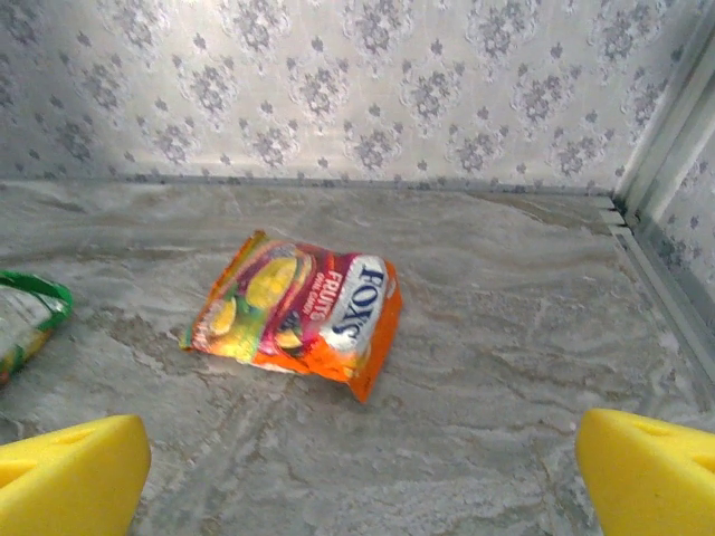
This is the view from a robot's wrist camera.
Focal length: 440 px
- Which side edge of the frame is the green packet seen at x=36, y=304 farthest from: left or right?
- right
- Suppose the green packet seen at x=36, y=304 was the goal and the gripper had been traveling to the left as the camera sees it. Has it stopped short or overshot?
- stopped short
- If someone wants the gripper to touch the orange-yellow packet seen at x=292, y=307, which way, left or right, should they move it in the camera's view?
- left
